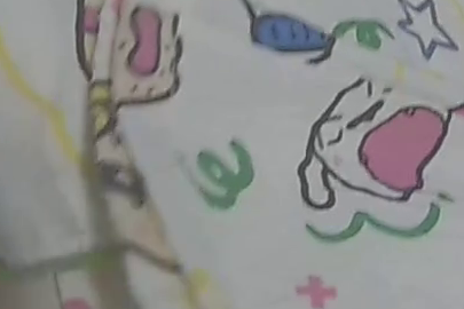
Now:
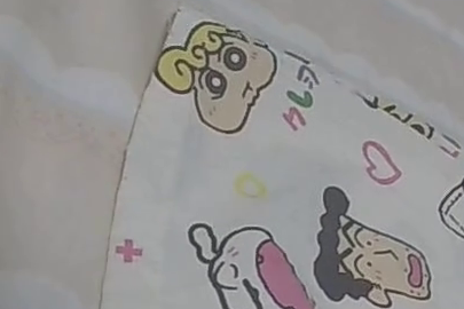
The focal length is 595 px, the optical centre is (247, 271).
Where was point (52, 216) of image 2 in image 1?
out of view
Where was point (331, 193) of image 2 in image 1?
out of view
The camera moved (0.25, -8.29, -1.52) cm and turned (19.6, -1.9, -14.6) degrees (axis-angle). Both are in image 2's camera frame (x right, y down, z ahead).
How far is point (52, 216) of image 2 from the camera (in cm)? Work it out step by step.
Match in image 1: out of view, so can't triangulate
Depth by eye ≈ 16.4 cm
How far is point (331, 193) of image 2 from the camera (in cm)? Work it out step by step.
Match in image 1: out of view, so can't triangulate
Depth by eye ≈ 22.6 cm
